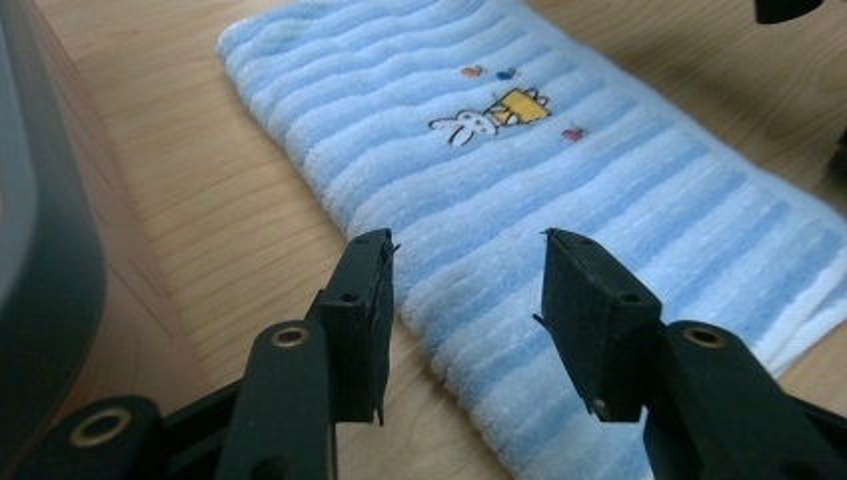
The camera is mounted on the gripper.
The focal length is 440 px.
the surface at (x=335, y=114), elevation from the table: 0.02 meters
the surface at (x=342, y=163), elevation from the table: 0.02 meters
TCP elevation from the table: 0.04 meters
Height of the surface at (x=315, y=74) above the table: 0.02 meters
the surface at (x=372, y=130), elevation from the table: 0.02 meters
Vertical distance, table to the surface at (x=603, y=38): 0.00 meters
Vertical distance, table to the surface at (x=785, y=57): 0.00 meters
